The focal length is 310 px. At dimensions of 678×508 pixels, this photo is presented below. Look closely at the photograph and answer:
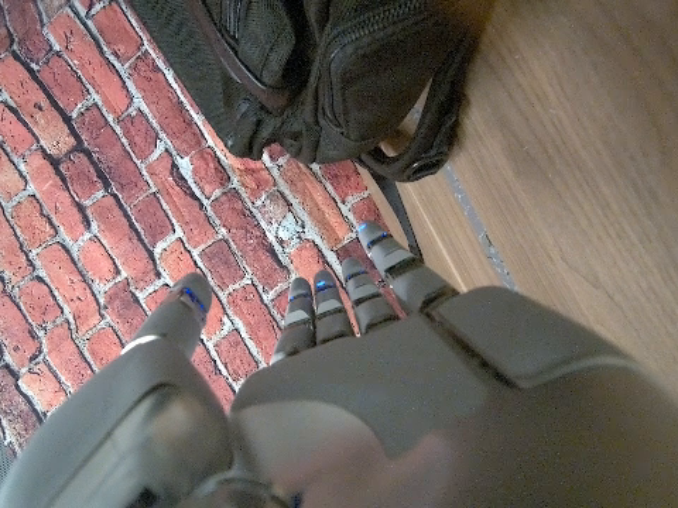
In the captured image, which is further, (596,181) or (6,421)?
(6,421)

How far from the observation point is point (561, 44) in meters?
0.177

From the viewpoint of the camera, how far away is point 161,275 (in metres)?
0.558

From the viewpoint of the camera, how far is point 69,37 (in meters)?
0.520

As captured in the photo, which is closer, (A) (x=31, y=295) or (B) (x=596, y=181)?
(B) (x=596, y=181)

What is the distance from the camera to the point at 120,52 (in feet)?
1.772

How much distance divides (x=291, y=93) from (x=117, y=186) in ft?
1.722

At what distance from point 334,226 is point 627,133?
1.452 ft

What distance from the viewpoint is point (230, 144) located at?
0.305m

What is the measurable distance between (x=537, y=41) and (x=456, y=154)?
0.114 meters

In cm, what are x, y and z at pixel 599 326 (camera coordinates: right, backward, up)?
(17.9, -25.0, -4.7)

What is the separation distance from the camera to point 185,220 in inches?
22.24

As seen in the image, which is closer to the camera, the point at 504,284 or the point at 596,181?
the point at 596,181

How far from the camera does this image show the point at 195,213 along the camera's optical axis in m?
0.567

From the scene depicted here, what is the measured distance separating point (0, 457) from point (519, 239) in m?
1.657

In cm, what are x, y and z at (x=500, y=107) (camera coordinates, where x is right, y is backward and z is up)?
(10.5, -23.1, 8.9)

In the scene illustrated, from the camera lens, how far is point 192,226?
22.26 inches
